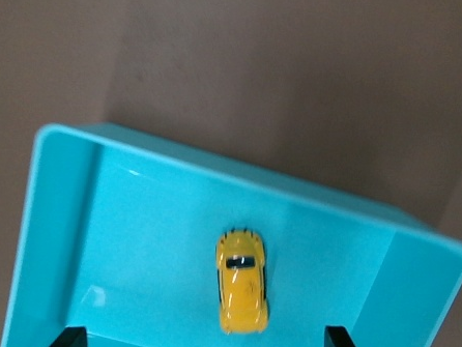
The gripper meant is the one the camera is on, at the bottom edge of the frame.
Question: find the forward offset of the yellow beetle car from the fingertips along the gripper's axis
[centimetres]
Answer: About 19.1 cm.

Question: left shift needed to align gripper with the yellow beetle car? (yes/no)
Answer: no

